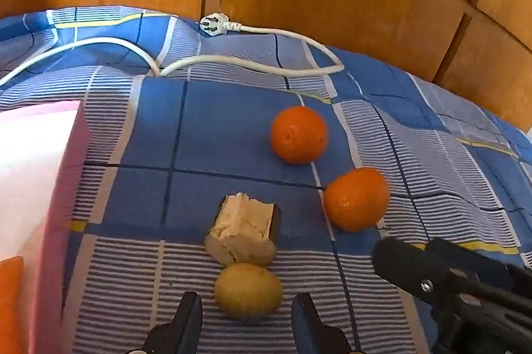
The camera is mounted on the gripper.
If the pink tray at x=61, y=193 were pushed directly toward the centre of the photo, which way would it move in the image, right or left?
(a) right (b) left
a
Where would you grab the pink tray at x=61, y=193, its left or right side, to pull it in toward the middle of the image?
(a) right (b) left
a
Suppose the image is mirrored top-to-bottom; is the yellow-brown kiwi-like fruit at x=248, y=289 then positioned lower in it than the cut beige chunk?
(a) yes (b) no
b
